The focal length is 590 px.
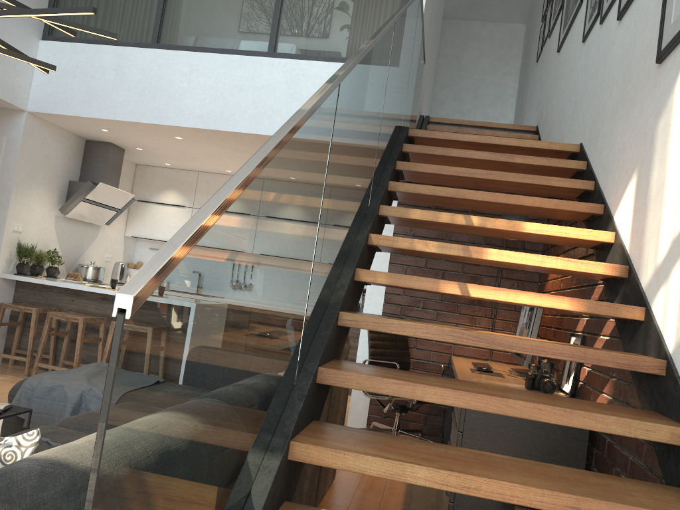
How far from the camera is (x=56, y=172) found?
6117mm

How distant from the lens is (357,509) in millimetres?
3097

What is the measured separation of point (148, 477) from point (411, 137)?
11.0ft

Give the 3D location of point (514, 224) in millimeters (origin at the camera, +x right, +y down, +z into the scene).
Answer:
(823, -145, 2770)

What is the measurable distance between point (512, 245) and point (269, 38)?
2.80 m

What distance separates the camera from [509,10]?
8.67 m

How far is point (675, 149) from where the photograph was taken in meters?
2.12

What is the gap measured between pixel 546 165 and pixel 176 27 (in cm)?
373

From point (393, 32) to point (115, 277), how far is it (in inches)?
212

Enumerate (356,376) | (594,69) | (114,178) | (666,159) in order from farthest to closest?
(114,178) → (594,69) → (666,159) → (356,376)

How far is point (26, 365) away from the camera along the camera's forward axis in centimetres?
518

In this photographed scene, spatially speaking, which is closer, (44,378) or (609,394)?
(609,394)

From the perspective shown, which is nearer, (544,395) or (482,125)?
(544,395)

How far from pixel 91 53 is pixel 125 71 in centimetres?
40

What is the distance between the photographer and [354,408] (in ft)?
15.9

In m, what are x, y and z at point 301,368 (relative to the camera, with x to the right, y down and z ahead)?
(-0.12, 0.35, 1.81)

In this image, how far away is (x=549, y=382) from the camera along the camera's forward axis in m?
3.01

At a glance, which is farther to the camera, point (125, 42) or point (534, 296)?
point (125, 42)

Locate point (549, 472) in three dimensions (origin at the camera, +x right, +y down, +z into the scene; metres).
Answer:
(0.59, 0.61, 1.65)

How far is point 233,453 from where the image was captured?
1.26 metres

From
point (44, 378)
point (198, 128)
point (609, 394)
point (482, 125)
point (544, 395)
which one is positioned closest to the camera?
point (544, 395)

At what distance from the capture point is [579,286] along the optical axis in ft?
10.9

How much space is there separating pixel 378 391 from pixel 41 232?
531 cm
